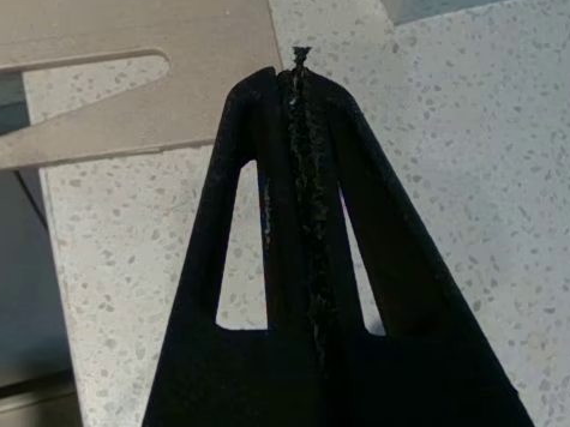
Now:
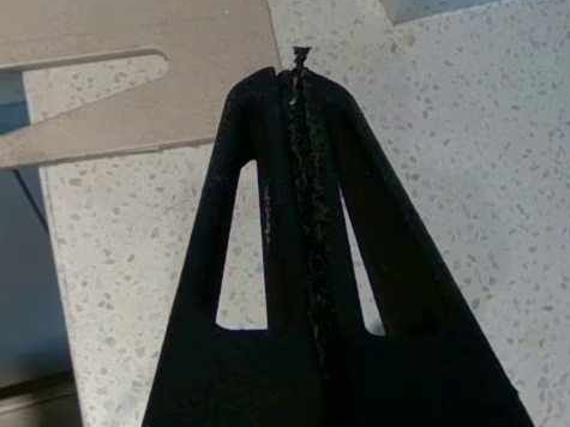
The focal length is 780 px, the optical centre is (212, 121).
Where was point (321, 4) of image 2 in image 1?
[321, 4]
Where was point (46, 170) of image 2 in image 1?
[46, 171]
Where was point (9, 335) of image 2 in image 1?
[9, 334]
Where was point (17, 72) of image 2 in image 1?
[17, 73]
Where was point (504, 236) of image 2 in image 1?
[506, 238]
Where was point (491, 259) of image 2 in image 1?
[492, 261]
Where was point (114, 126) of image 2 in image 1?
[115, 127]
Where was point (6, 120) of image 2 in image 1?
[6, 121]
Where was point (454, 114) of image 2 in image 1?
[455, 115]
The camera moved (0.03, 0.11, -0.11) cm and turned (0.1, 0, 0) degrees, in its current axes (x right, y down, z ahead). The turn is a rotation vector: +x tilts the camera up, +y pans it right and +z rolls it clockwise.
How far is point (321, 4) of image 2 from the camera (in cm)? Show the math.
Same point in image 1: (321, 4)
Lens distortion: small
Without the rotation = (321, 4) rotated by (-0.1, 0, 0) degrees = (321, 5)
Shift in y = 5 − 4 = 1 px, too small to triangulate
Estimated depth ≈ 34.8 cm
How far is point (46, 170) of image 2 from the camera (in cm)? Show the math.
Same point in image 1: (46, 171)
Lens distortion: small
Without the rotation = (46, 171) rotated by (-0.1, 0, 0) degrees = (46, 172)
Shift in y = 172 − 170 = 2 px, too small to triangulate
Estimated depth ≈ 31.7 cm
